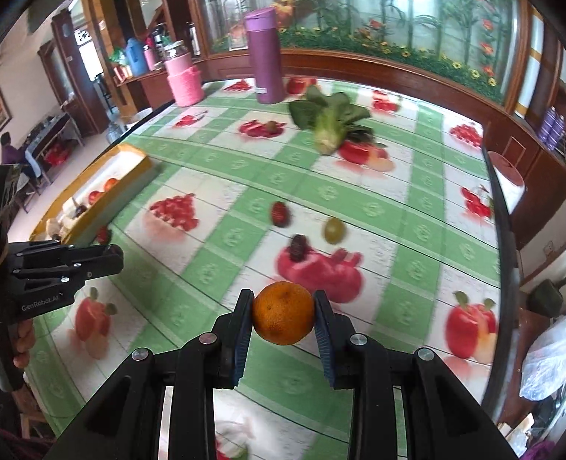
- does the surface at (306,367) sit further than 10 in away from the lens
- no
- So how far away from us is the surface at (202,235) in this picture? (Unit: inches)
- Estimated at 9.8 in.
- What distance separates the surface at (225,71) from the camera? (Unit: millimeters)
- 1171 mm.
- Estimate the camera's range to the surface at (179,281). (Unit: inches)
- 8.6 in, roughly.
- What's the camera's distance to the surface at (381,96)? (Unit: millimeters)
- That's 389 mm.
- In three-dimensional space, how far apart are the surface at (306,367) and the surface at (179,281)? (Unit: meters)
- They're about 0.152 m apart.
